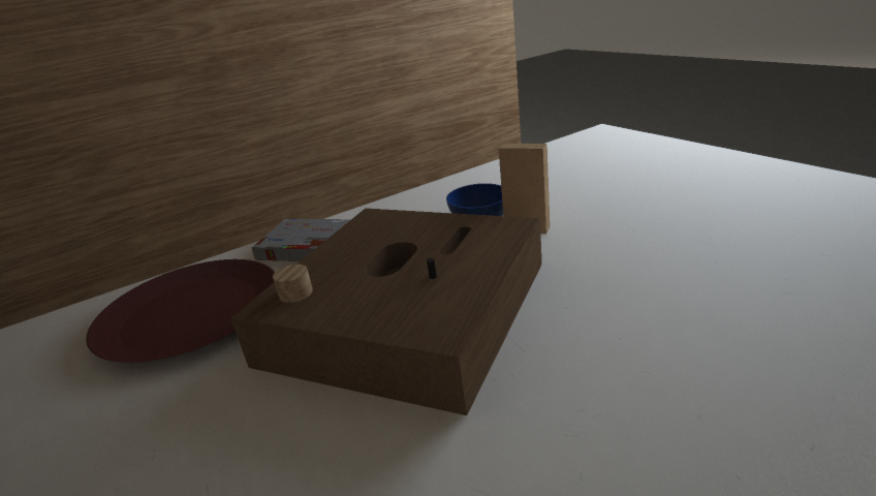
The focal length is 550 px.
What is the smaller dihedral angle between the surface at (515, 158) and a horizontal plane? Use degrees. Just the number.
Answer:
90
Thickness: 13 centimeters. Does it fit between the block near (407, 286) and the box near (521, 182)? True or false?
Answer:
false
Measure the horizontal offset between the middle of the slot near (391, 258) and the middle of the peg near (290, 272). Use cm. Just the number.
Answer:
9
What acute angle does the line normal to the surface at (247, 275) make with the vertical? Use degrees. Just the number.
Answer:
20
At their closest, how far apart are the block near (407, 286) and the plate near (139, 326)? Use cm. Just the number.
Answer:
3
